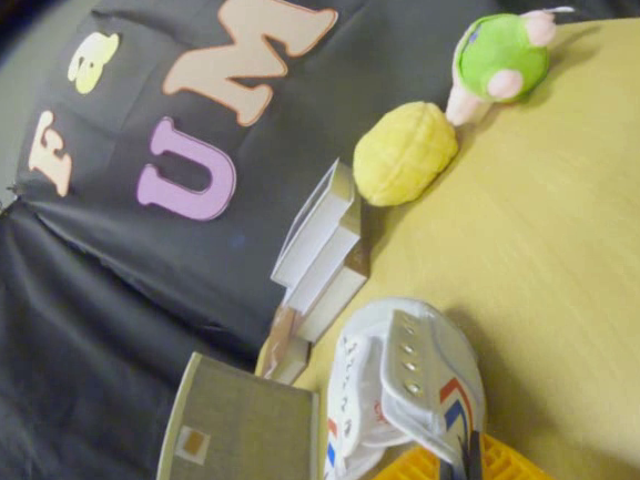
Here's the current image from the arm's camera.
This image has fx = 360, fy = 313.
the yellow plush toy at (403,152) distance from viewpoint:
45 cm.
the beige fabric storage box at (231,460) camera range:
31 cm.
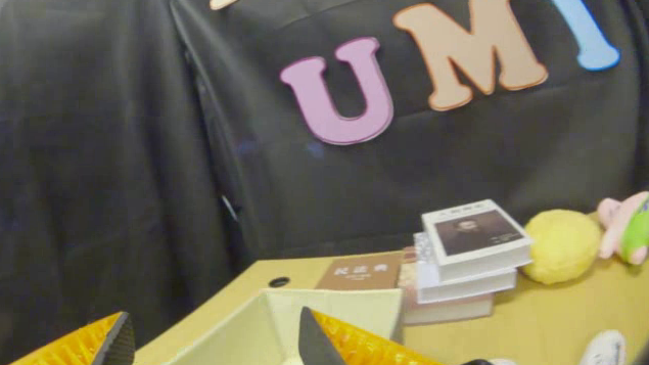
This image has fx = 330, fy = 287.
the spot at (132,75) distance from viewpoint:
91 cm.
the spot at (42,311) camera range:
51 cm.
